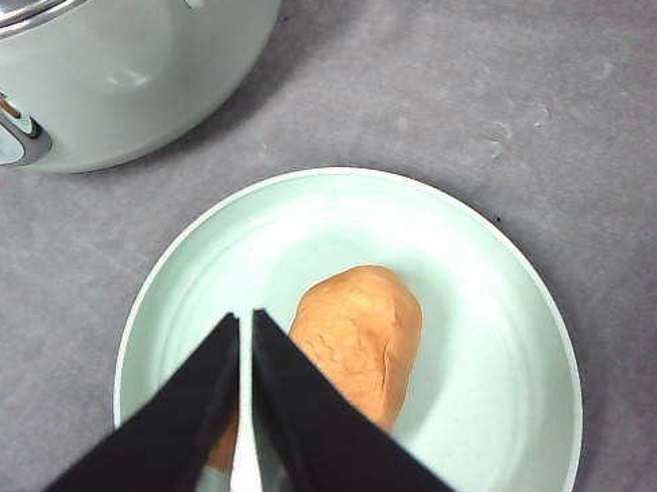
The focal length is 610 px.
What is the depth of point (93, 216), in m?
0.36
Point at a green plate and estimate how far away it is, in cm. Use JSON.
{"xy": [205, 268], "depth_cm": 31.6}
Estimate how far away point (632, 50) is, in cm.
32.4
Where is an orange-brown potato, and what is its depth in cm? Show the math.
Position in the image: (362, 337)
Edge pixels: (321, 281), (409, 378)
Span in the image = √((409 − 321)² + (378 − 281)²) = 131 px
Actual span ≈ 5.2 cm
Depth = focal length × actual span ÷ span in the image = 610 × 5.2 ÷ 131 = 24.2 cm
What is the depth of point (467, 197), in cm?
31.3
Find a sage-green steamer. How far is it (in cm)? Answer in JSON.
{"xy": [138, 66], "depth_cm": 28.3}
